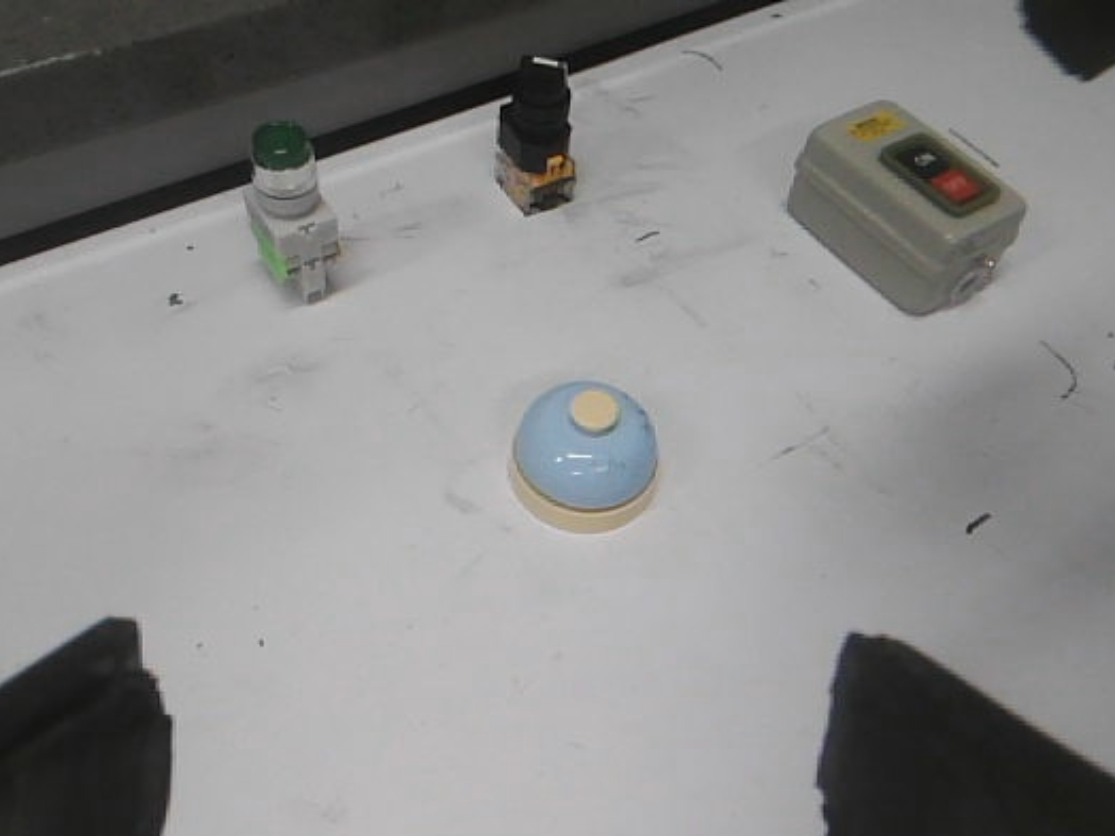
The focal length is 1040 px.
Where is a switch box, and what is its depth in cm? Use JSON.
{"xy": [896, 203], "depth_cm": 48.3}
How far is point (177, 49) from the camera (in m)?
0.459
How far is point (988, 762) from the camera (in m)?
0.082
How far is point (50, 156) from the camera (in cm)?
47.3
